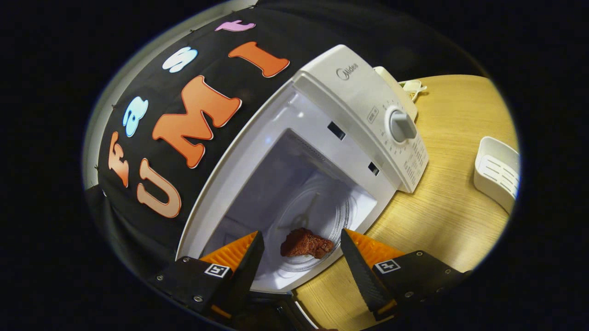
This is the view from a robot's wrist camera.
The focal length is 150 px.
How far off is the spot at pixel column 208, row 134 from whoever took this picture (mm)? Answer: 483 mm
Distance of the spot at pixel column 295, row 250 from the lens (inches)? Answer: 8.8 in
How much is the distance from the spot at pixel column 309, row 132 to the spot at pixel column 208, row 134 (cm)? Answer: 50.8 cm
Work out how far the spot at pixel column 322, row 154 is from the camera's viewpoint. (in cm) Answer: 14.8 cm
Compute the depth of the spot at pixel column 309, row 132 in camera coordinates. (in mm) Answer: 136 mm
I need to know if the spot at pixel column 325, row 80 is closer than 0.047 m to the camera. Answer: nope
